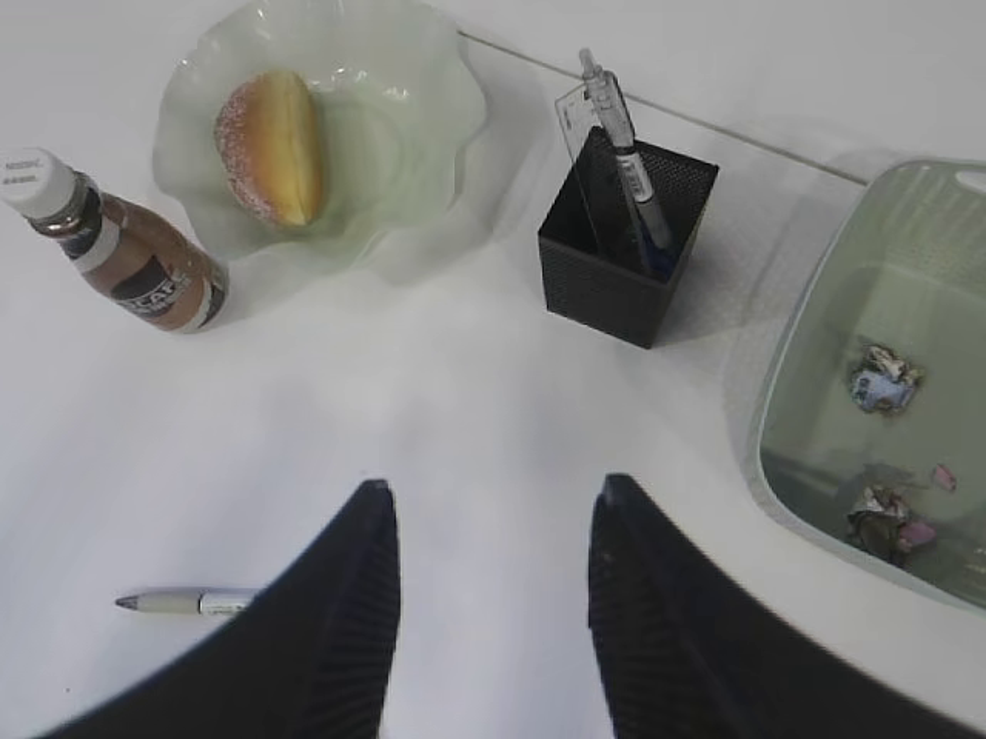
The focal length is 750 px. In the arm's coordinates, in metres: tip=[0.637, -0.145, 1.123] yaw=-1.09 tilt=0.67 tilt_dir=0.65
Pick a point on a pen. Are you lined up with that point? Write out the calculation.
Pen: pixel (627, 148)
Where the gripper would land if it went straight down: (553, 511)
Gap right in the picture ≈ 0.046 m
Gap up in the picture ≈ 0.183 m
Picture right, in the arm's axes = (cos(yaw), sin(yaw)) = (cos(-1.09), sin(-1.09)) = (0.462, -0.887)
Picture up, in the arm's axes = (-sin(yaw), cos(yaw)) = (0.887, 0.462)
Move = gap right × picture right + gap up × picture up = 0.046 × (0.462, -0.887) + 0.183 × (0.887, 0.462) = (0.184, 0.044) m
New position = tip + move = (0.637, -0.145) + (0.184, 0.044) = (0.821, -0.101) m
Length of the move = √(0.184² + 0.044²) = 0.189 m
Lined up (within 0.02 m)? 0.189 ≥ 0.02, so no
